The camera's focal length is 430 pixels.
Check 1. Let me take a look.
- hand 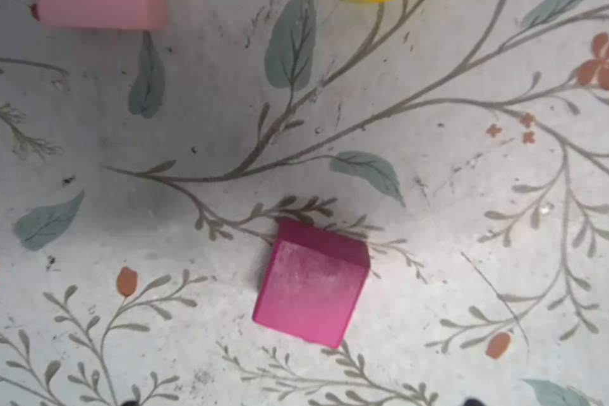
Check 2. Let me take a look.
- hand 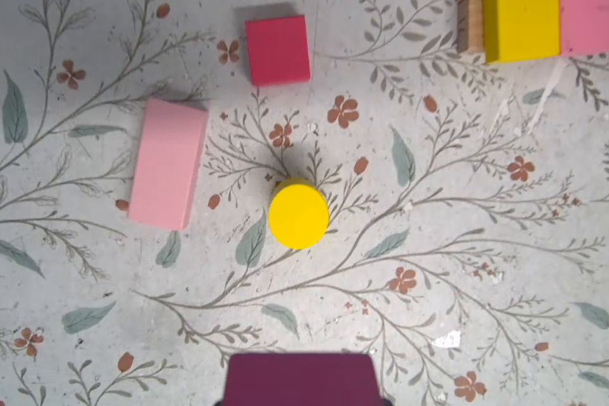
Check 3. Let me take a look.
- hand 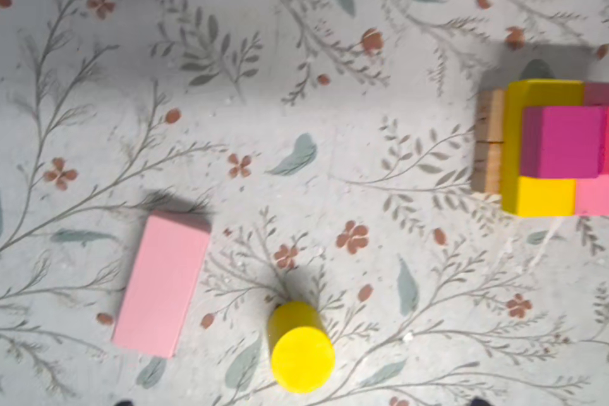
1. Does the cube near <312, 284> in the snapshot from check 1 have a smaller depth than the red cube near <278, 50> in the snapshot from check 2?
Yes.
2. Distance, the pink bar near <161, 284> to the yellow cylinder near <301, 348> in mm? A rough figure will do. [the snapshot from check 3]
Approximately 70 millimeters.
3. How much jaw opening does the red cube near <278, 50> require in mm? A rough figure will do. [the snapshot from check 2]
Approximately 30 millimeters.
